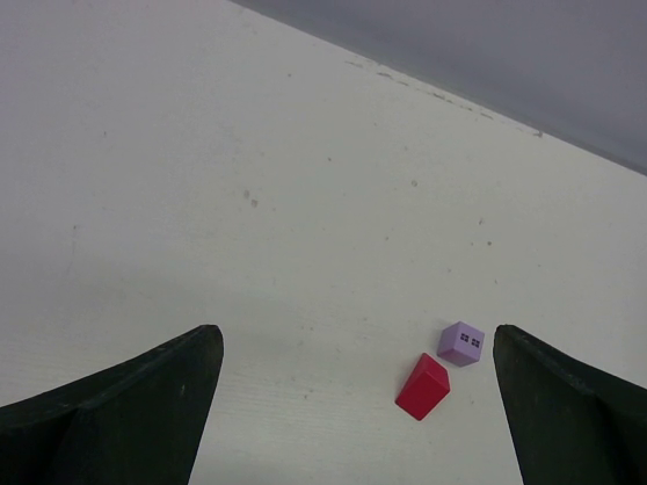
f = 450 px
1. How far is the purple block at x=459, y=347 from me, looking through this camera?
Approximately 16.4 inches.
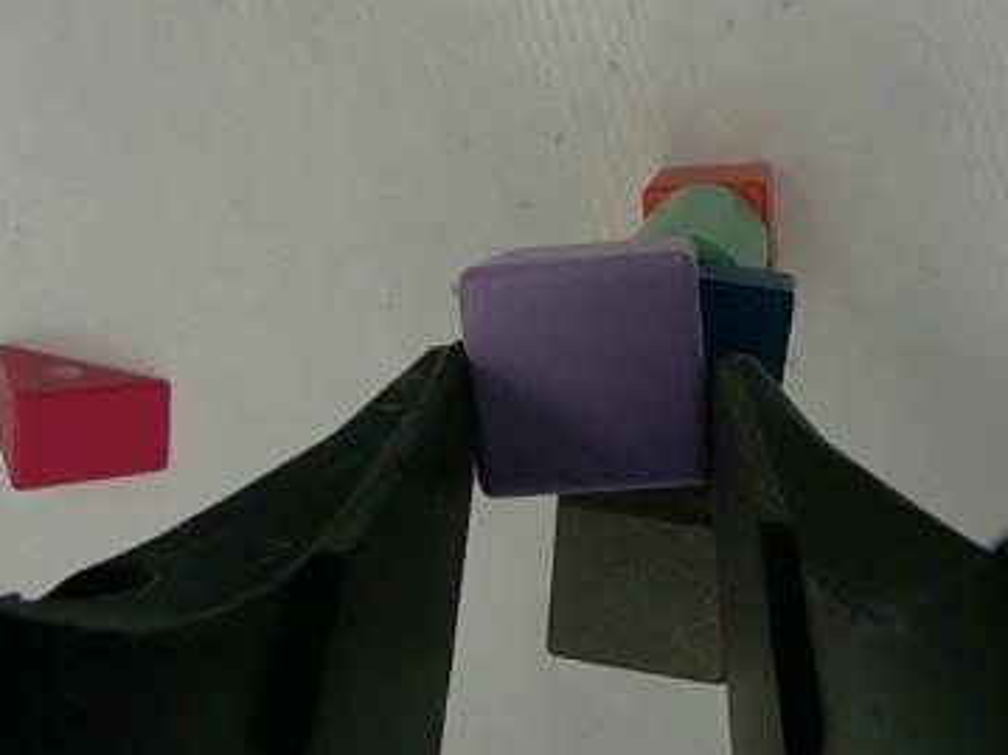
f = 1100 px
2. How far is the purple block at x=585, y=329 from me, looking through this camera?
Approximately 5.5 inches.
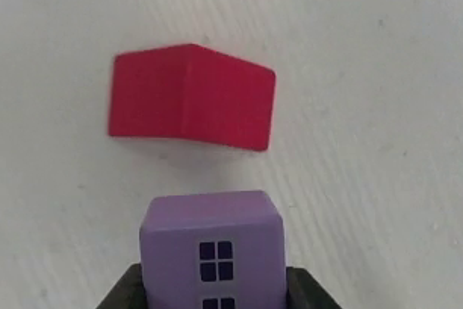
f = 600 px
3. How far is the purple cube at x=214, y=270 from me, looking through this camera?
Approximately 4.9 inches.
